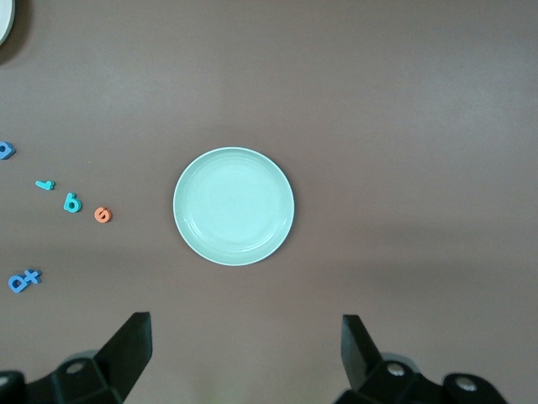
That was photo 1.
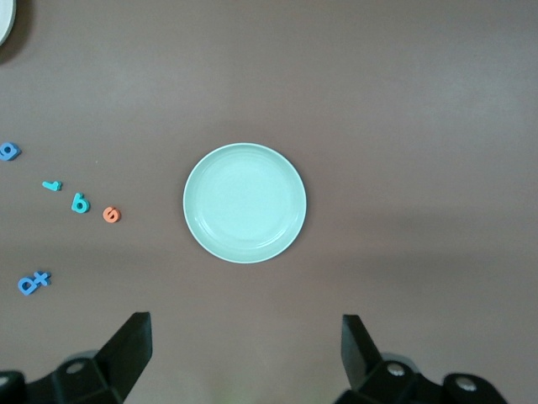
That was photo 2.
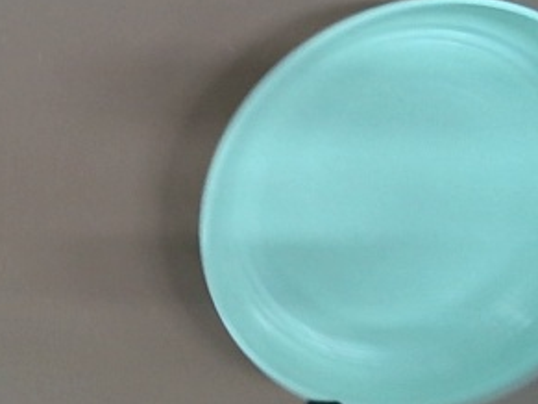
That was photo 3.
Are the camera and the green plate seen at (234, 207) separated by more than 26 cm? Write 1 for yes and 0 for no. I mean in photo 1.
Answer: 1
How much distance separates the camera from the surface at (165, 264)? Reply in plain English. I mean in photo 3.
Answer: Depth: 34.3 cm.
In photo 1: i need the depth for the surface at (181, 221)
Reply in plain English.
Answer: Close to 54.3 cm.
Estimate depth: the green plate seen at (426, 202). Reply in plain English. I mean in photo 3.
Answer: It's about 34.9 cm away.
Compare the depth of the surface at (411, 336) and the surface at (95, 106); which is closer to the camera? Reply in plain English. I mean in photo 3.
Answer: Looks like the surface at (95, 106).
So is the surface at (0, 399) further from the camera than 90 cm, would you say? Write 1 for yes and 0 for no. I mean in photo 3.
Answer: 0
